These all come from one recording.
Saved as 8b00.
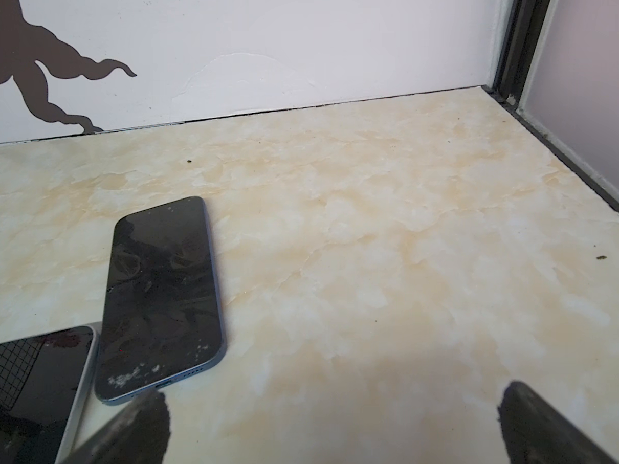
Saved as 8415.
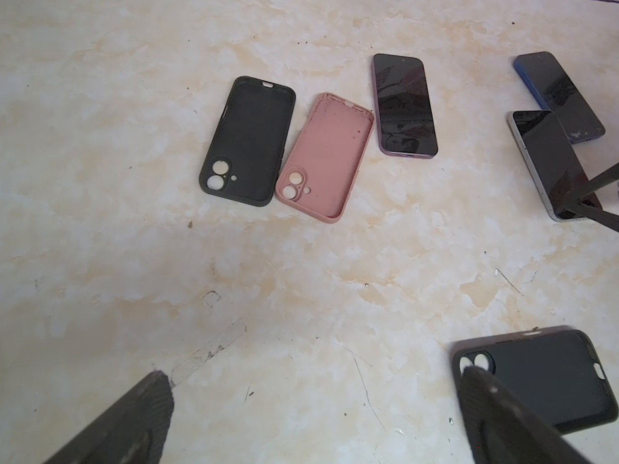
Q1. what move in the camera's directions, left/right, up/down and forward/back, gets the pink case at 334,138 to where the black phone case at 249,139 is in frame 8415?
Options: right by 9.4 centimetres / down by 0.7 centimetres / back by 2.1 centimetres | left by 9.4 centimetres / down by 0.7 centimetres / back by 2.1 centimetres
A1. left by 9.4 centimetres / down by 0.7 centimetres / back by 2.1 centimetres

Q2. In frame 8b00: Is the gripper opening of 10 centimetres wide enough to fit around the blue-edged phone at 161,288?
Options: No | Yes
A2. Yes

